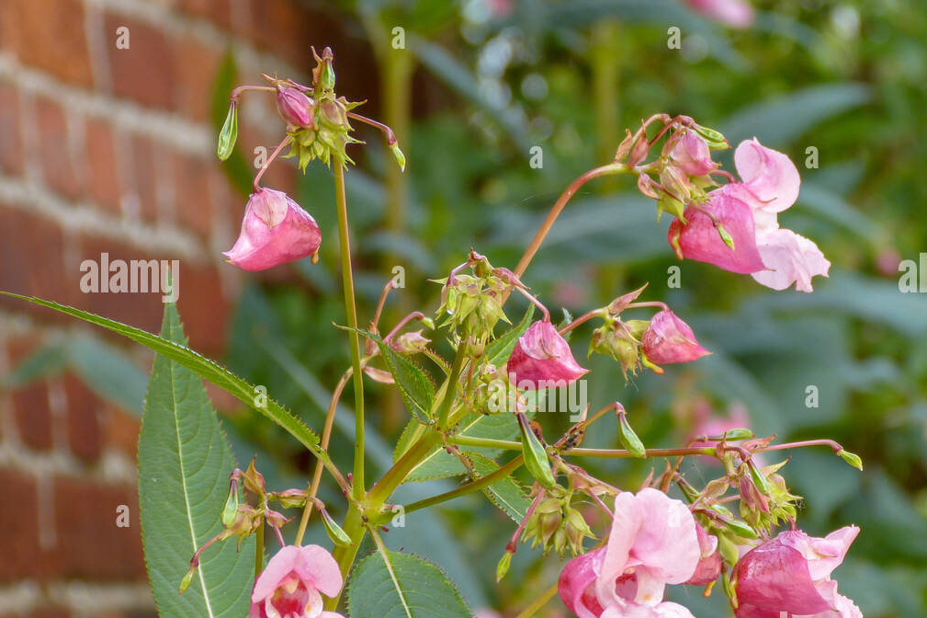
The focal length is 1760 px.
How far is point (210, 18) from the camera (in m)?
1.16
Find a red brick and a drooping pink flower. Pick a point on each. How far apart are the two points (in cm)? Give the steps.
Red brick: pixel (30, 397), depth ≈ 95.9 cm
Drooping pink flower: pixel (638, 585), depth ≈ 39.0 cm
Gap across the image ≈ 30.4 cm
Depth gap = 95.9 - 39.0 = 56.9 cm
Distance = sqrt(gap across the image^2 + depth gap^2) = sqrt(30.4^2 + 56.9^2) = 64.5 cm
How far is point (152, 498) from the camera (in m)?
0.43
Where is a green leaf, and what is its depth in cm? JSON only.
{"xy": [189, 522], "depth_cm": 43.1}
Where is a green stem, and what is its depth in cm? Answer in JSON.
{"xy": [349, 324], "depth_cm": 40.2}
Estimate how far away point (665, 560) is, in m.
0.38
